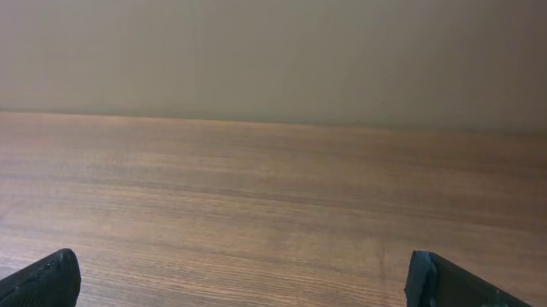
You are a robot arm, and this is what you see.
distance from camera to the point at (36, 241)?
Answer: ~0.364 metres.
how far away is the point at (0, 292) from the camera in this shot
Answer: ~0.064 metres.
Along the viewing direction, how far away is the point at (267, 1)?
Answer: ~0.552 metres.
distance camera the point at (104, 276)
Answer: ~0.326 metres.
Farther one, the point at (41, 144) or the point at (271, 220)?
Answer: The point at (41, 144).
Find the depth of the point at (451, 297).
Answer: ~0.082 metres.
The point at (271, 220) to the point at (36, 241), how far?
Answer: ~0.261 metres.
